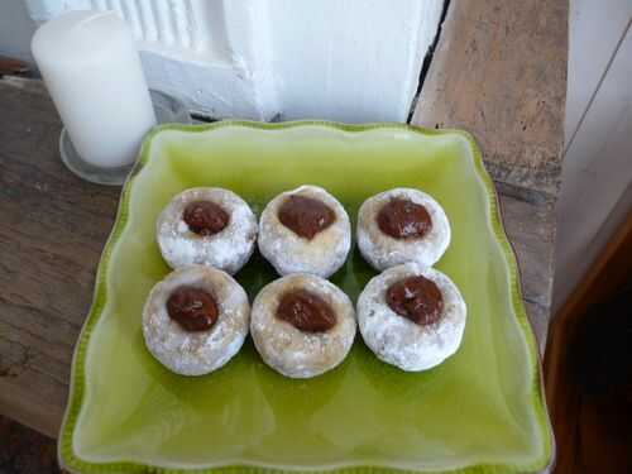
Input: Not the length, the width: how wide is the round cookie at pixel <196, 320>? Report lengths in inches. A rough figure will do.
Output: About 2 in.
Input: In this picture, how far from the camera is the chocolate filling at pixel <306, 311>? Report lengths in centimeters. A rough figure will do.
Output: About 42 cm.
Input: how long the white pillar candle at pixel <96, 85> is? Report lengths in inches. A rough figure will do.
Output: About 3 in.
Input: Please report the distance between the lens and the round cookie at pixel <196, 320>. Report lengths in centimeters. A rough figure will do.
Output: About 42 cm.
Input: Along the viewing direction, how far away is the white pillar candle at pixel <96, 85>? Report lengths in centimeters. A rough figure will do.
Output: About 47 cm.
